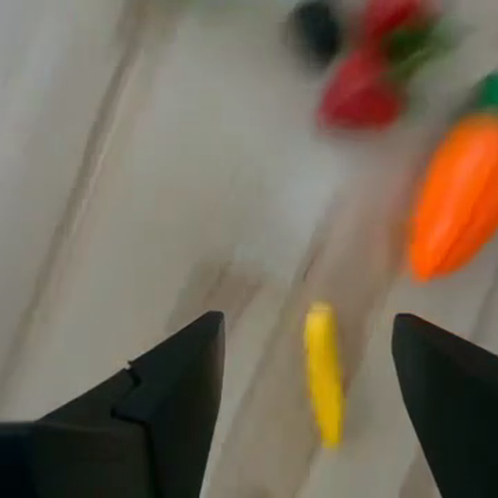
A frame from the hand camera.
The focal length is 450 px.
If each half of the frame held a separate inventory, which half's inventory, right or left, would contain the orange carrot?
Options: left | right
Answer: right
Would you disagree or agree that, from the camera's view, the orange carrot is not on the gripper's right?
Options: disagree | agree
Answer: disagree
